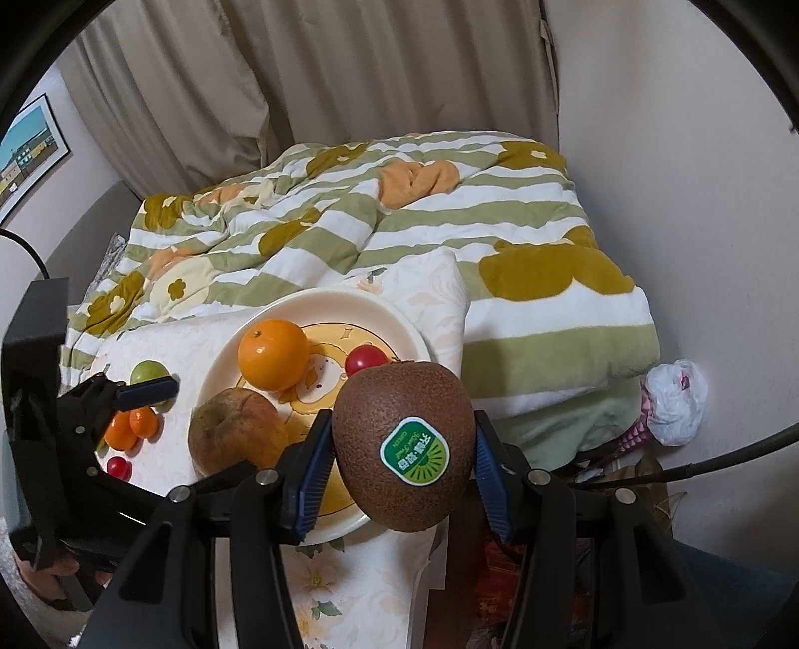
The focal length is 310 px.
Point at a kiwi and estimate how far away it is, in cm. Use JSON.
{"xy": [405, 445], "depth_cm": 8.7}
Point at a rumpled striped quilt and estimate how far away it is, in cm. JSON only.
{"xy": [500, 240], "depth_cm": 51.0}
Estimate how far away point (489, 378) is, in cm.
37.0
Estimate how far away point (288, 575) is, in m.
0.16
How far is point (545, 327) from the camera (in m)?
0.35
